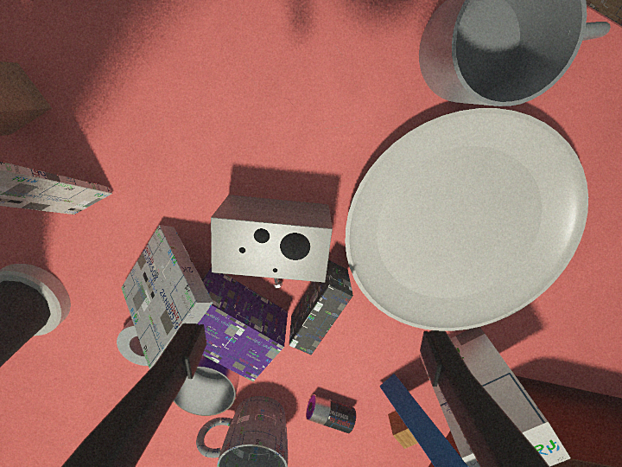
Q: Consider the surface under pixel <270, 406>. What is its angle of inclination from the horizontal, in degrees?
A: roughly 81°
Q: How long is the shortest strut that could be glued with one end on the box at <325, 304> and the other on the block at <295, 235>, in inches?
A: roughly 0.4 inches
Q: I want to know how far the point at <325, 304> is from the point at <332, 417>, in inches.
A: roughly 7.8 inches
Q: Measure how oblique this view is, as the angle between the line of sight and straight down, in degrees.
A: roughly 23°
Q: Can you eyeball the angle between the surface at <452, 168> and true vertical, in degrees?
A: roughly 90°
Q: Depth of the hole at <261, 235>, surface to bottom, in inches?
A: roughly 0.8 inches
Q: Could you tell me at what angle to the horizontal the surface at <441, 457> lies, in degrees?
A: roughly 90°
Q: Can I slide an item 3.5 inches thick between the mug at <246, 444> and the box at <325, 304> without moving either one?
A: yes
